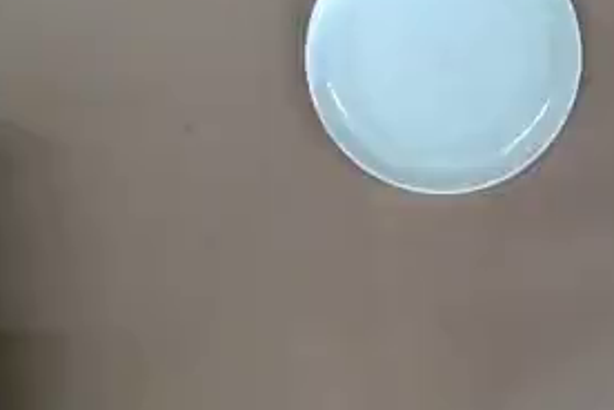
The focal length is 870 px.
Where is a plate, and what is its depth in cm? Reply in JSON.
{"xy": [441, 38], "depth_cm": 58.3}
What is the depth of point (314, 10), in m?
0.569
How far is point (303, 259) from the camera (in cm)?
63.7
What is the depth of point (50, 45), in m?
0.592
